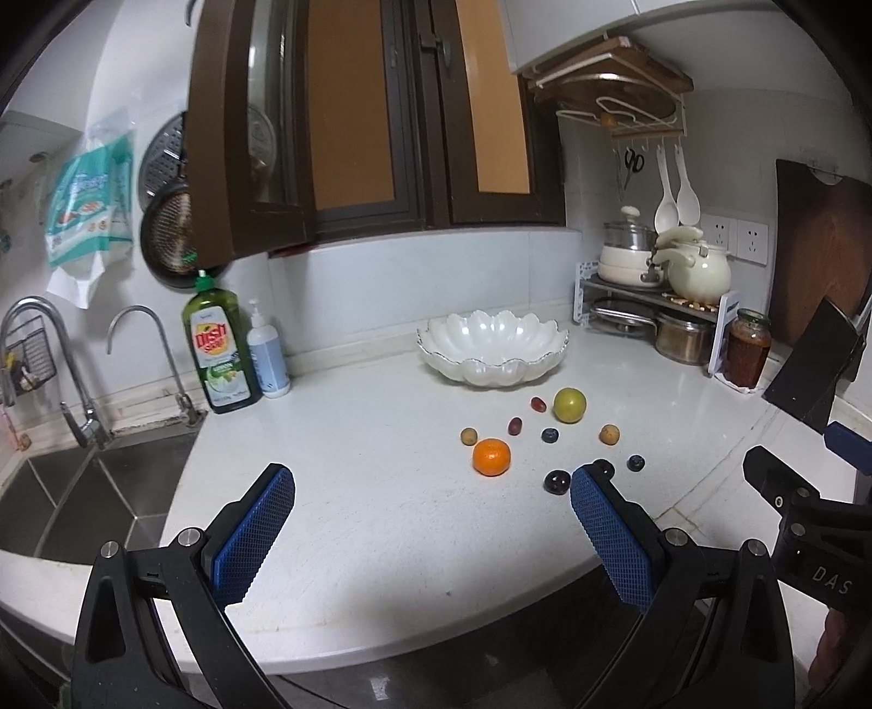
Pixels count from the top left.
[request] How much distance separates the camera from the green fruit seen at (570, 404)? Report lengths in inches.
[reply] Approximately 17.1 inches
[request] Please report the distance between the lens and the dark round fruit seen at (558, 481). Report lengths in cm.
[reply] Approximately 32.9 centimetres
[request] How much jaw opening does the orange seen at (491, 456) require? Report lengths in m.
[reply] Approximately 0.043 metres
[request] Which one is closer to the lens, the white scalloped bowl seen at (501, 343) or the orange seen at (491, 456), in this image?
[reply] The orange
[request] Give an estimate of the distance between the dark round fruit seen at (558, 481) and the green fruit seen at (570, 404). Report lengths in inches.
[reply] Approximately 5.5 inches
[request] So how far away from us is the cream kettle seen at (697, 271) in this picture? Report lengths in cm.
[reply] Approximately 49.6 centimetres
